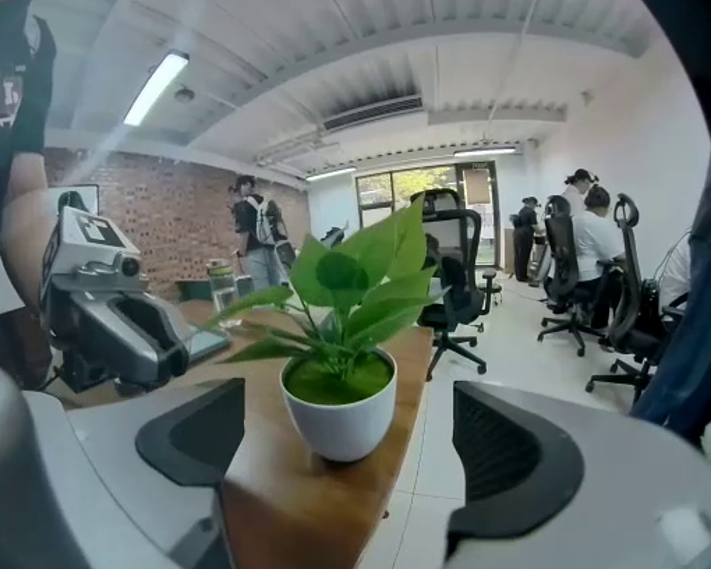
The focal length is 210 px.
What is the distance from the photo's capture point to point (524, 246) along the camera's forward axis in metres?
3.125

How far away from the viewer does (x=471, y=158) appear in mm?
4026

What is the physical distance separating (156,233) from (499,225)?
245.49 inches

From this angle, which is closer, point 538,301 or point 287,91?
point 287,91

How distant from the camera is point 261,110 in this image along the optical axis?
220.3 centimetres

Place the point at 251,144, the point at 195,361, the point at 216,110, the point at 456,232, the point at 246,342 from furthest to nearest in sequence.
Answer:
the point at 251,144 → the point at 216,110 → the point at 456,232 → the point at 246,342 → the point at 195,361

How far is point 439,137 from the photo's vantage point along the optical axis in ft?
11.715

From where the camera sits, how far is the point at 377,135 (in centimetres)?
286.0

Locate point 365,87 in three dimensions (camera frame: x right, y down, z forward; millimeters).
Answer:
(161, -2492, 2047)

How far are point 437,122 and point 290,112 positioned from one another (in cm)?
223.3

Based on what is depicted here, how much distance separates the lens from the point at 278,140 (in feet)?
10.222

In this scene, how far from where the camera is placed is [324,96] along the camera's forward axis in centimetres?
217.0

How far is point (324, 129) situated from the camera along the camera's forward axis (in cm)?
254.6

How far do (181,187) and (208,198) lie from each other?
48.5cm

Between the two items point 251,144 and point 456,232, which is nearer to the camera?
point 456,232

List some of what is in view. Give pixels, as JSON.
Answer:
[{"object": "potted flower", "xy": [339, 412]}]

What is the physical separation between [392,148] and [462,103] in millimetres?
1970

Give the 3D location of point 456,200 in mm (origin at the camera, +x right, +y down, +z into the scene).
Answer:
(555, -456, 1041)
